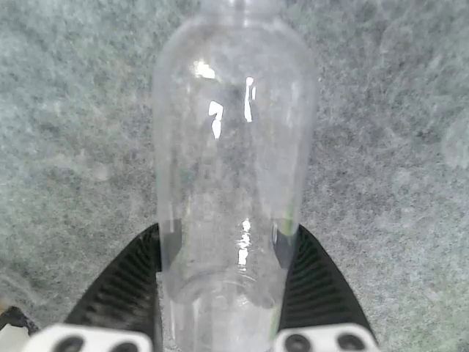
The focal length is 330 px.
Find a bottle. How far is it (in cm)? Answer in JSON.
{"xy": [235, 80], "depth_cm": 12.2}
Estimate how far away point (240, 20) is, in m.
0.12
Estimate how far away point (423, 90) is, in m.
0.14
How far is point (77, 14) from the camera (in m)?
0.12
